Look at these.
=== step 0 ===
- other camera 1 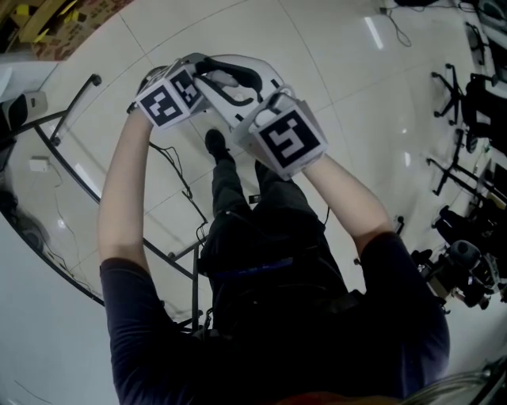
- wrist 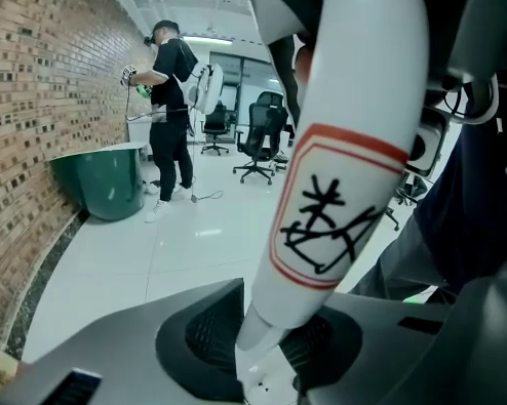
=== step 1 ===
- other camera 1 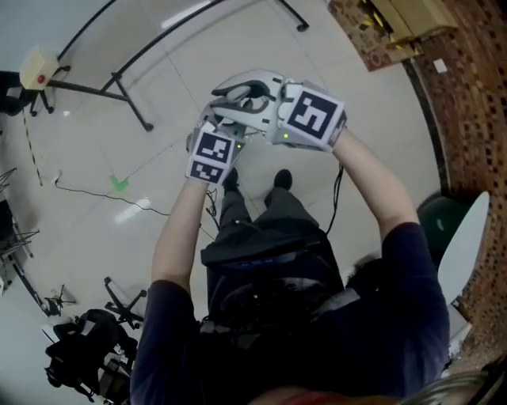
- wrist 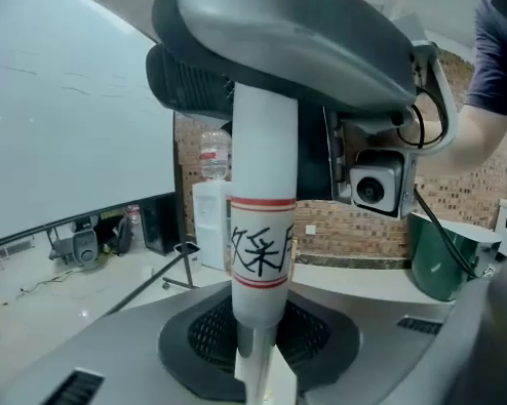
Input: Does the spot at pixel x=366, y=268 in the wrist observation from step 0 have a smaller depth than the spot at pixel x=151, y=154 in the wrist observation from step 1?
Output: No.
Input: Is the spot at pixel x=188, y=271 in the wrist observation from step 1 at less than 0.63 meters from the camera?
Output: No.
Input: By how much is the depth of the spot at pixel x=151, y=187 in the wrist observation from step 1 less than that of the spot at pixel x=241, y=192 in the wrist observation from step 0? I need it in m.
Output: 1.14 meters.
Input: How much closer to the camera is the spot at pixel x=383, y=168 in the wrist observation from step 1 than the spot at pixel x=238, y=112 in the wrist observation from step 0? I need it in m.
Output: 3.97 meters.
